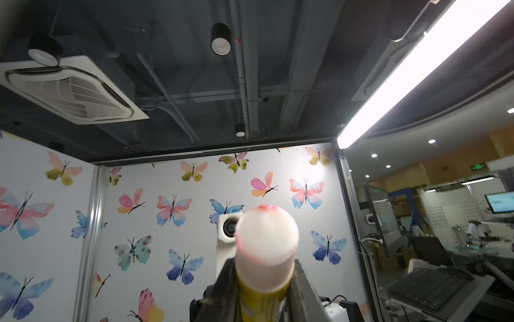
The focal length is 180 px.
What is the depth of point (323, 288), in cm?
65.5
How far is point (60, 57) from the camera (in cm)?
134.7
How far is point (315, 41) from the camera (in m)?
1.974
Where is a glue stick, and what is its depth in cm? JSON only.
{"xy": [266, 228], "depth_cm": 6.4}
